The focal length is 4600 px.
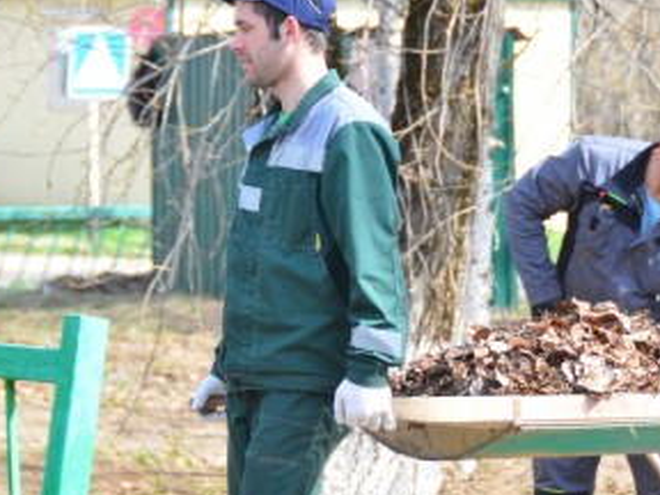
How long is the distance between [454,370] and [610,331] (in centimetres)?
53

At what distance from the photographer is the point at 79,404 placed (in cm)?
1338

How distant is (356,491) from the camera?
18.0 metres

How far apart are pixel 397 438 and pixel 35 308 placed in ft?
89.5

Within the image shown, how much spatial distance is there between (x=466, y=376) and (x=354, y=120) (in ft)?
2.84

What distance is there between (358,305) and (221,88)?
14741 mm

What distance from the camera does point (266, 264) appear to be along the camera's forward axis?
11.0 metres

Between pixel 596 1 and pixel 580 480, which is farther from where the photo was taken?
pixel 596 1

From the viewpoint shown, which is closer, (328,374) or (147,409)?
(328,374)

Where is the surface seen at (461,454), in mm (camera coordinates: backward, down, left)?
(-10928, 493, -313)

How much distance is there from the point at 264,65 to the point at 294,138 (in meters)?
0.23

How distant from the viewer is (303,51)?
1123cm

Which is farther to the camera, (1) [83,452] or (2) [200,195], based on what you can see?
(2) [200,195]

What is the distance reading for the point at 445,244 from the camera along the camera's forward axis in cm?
1798

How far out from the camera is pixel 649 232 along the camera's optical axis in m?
14.2

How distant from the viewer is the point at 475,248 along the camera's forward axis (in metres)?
18.2

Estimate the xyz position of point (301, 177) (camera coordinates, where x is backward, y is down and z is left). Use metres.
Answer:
(-10.96, -0.17, 0.07)

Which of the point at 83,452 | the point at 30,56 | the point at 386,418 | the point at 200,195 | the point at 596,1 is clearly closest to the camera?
the point at 386,418

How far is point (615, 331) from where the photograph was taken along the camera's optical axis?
1187 centimetres

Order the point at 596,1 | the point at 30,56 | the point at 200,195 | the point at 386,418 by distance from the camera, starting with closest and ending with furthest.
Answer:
the point at 386,418 → the point at 596,1 → the point at 200,195 → the point at 30,56

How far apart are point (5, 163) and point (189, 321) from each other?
1071 inches

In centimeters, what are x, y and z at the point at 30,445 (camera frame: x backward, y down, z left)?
(-2522, 109, 164)

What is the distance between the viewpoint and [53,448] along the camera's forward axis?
13.5 meters
